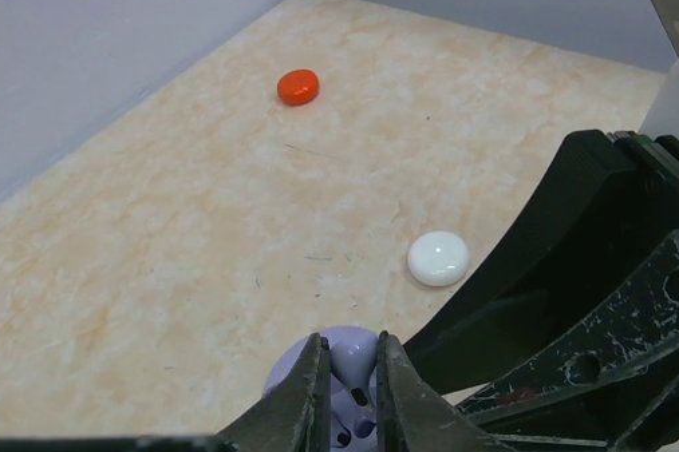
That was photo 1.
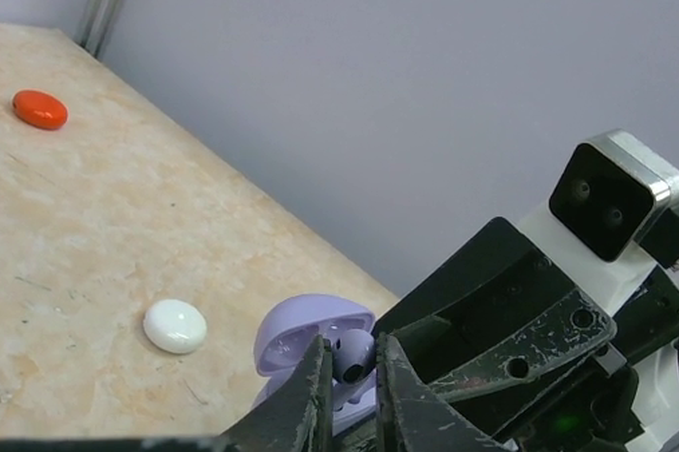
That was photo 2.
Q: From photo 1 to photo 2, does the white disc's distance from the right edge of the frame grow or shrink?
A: grow
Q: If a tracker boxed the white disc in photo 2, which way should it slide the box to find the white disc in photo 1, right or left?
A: right
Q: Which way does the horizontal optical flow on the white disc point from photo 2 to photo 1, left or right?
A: right
